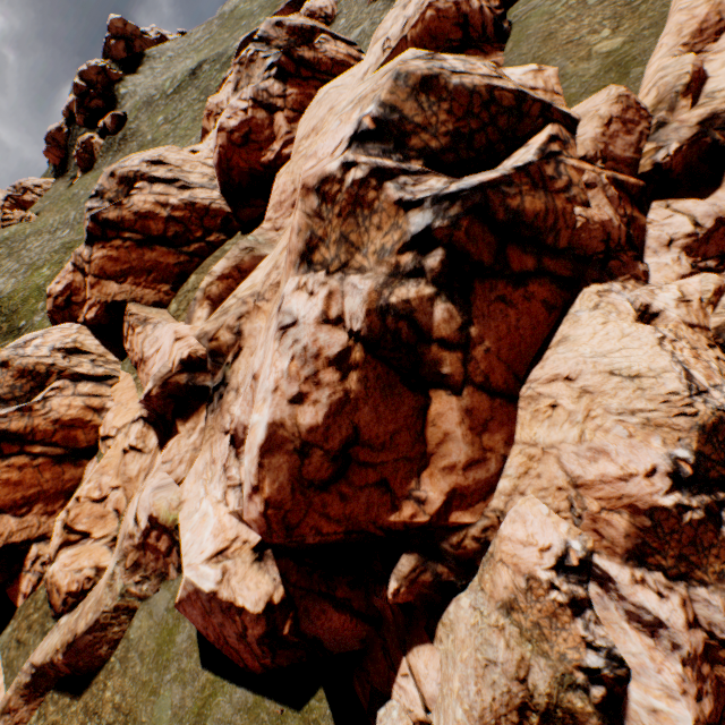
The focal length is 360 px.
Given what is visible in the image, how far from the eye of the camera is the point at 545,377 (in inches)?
315

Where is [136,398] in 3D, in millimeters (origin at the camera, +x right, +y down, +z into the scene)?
(-14173, 2238, 22734)

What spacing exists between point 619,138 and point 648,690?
12.6 metres

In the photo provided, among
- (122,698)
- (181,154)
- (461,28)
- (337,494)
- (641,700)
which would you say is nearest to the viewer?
(641,700)

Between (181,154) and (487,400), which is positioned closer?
(487,400)

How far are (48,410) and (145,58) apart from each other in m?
71.3

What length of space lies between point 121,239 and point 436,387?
27898 millimetres

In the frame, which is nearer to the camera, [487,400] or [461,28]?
[487,400]

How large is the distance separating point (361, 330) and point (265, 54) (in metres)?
28.3

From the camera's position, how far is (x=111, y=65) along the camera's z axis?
63594mm

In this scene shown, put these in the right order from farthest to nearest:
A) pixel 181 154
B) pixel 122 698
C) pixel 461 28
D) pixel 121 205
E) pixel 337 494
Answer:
pixel 181 154 > pixel 121 205 > pixel 461 28 > pixel 122 698 > pixel 337 494

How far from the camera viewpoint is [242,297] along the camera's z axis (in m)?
16.7

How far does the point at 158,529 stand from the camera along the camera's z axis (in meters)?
14.6

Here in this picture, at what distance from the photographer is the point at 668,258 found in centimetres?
938

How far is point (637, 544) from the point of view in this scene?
239 inches

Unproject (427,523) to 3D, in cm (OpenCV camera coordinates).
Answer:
(154, 381, 855)

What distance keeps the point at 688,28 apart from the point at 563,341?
11.7 metres

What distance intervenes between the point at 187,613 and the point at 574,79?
24878 millimetres

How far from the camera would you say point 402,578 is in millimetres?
8531

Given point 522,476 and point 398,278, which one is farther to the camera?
point 398,278

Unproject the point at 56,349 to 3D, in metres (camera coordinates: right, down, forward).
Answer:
(-20.54, -0.87, 24.30)

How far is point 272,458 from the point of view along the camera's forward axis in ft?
26.8

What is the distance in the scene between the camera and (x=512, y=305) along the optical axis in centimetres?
868
